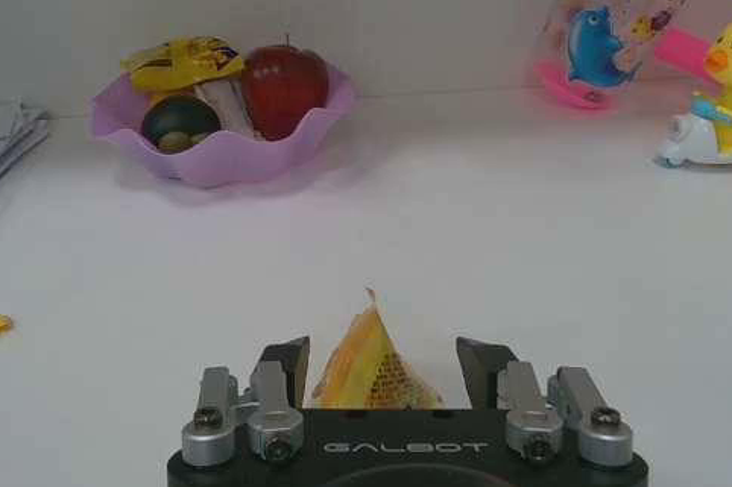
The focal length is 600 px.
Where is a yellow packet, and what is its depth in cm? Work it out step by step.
Position in the image: (178, 64)
Edge pixels: (131, 77), (233, 48)
Apparent size = sqrt((233 - 131)^2 + (77 - 48)^2) = 106 px
Actual size ≈ 8.6 cm
Depth = focal length * actual size / apparent size = 600 * 8.6 / 106 = 48.7 cm
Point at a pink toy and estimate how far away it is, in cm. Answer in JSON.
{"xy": [230, 157], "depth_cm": 43.2}
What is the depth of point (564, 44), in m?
0.559
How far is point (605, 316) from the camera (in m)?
0.336
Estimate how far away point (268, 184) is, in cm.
47.2
